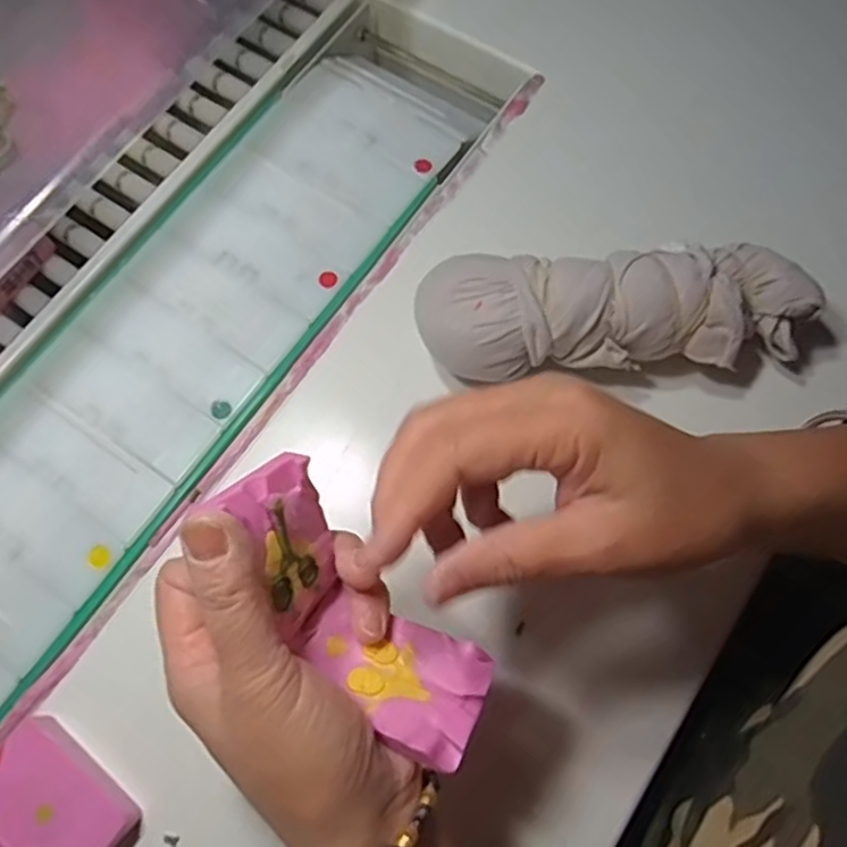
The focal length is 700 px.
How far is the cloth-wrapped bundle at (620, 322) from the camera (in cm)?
36.2
